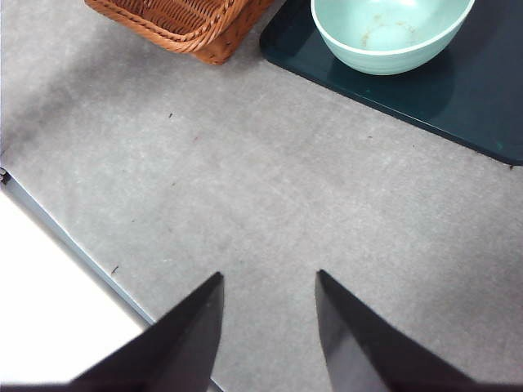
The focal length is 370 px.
the basket at (207, 28) distance from lens (centimeters) ... 31
fingertip-to-bowl at (380, 37) distance (centimeters) ... 28
sideways and up-down TCP shift to the basket at (207, 28) (centimeters) ... left by 5, then up by 9
